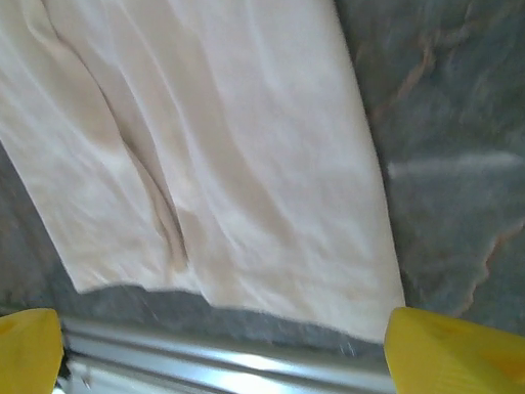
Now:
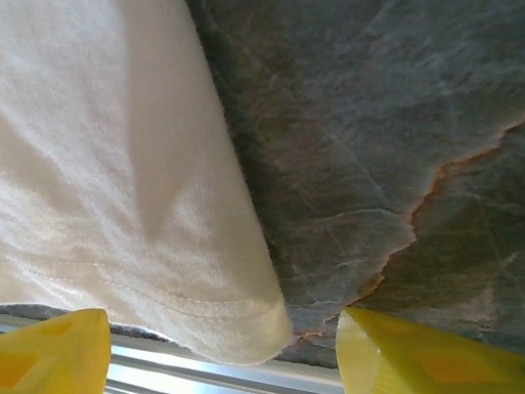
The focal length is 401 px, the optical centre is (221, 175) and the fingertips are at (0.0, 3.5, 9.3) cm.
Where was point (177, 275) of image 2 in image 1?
[349, 285]
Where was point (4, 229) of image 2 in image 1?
[241, 258]
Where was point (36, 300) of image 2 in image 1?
[244, 303]
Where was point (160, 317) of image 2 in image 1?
[331, 313]
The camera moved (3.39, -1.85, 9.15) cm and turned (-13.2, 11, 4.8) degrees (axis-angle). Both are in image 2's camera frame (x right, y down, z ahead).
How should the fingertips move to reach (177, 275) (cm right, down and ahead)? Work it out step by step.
Same point in image 1: (349, 285)
Lens distortion: small
Corrected for the turn = (349, 285) rotated by (13.2, -11, -4.8) degrees = (270, 180)
Parallax in y = 180 - 275 = -95 px
Pixels from centre = 180 - 175 = 5 px
Depth = (focal length * move down - pixels from centre * move ahead) / parallax = (401 * (-1.85) - 5 * 9.15) / (-95) = (-741.85 - 45.75) / (-95) = -787.6 / (-95) = 8.3 cm
Right of the camera = (x - centre x) * depth / focal length = (177 - 221) * 8.3 / 401 = -0.9 cm
Down from the camera = (y - centre y) * depth / focal length = (275 - 175) * 8.3 / 401 = 2.1 cm
From the fingertips = (right, down, depth) - fingertips = (-0.9, 2.1, 8.3) - (0.0, 3.5, 9.3) = (-0.9, -1.4, -1.0) cm
Would the fingertips close on that exact spot? maybe
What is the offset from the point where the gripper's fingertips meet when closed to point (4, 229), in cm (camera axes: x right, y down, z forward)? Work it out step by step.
Same point in image 1: (241, 258)
Lens distortion: small
Corrected for the turn = (241, 258) rotated by (13.2, -11, -4.8) degrees = (167, 166)
Parallax in x = 167 - 4 = 163 px
Pixels from centre = 167 - 221 = -54 px
Depth = (focal length * move right - pixels from centre * move ahead) / parallax = (401 * 3.39 - (-54) * 9.15) / 163 = (1359.39 - (-494.1)) / 163 = 1853.49 / 163 = 11.4 cm
Right of the camera = (x - centre x) * depth / focal length = (4 - 221) * 11.4 / 401 = -6.2 cm
Down from the camera = (y - centre y) * depth / focal length = (229 - 175) * 11.4 / 401 = 1.5 cm
From the fingertips = (right, down, depth) - fingertips = (-6.2, 1.5, 11.4) - (0.0, 3.5, 9.3) = (-6.2, -2.0, 2.1) cm
Would the fingertips close on that exact spot? no
